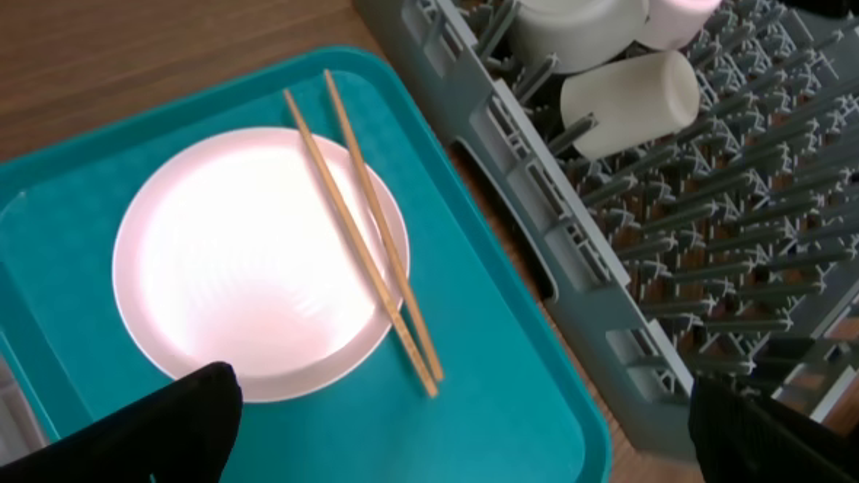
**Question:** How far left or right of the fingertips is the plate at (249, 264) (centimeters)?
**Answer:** 15.2 cm left

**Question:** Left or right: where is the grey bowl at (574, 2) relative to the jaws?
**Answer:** Right

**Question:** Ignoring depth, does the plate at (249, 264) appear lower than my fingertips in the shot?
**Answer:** No

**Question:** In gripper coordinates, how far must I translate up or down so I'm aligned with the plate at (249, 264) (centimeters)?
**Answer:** 9.9 cm down

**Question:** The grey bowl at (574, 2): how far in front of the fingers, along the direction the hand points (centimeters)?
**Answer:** About 30.9 cm

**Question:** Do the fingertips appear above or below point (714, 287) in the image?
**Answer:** Below

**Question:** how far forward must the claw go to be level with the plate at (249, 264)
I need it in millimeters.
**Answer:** About 212 mm

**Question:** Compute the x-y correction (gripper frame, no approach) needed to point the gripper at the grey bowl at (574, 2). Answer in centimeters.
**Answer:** 7.8 cm right / 6.5 cm up

